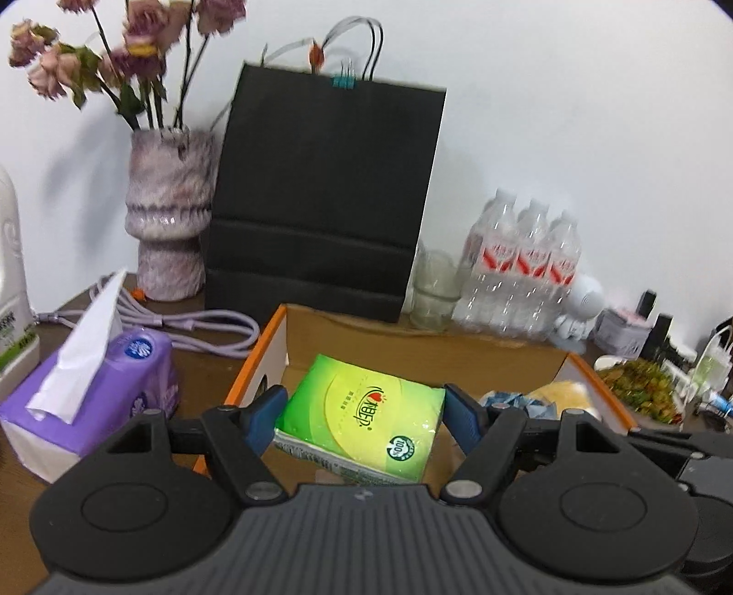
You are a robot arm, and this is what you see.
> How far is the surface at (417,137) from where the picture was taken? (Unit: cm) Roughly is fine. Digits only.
36
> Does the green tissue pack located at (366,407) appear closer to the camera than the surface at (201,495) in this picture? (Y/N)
N
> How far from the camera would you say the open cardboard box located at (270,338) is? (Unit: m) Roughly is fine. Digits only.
0.28
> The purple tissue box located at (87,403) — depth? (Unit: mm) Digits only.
148
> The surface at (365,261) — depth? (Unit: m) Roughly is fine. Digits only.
0.41
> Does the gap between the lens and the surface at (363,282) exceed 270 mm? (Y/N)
Y
